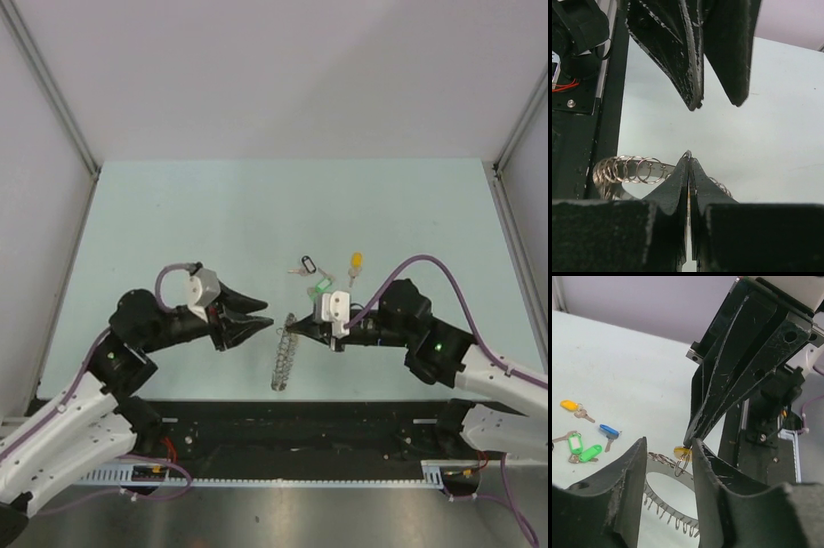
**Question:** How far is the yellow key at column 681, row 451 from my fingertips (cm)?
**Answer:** 5.6 centimetres, roughly.

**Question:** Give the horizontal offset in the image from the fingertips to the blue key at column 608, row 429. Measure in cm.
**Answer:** Best guess: 12.6 centimetres to the left.

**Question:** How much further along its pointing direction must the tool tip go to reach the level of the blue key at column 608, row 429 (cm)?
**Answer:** Roughly 19.3 centimetres ahead of the tips.

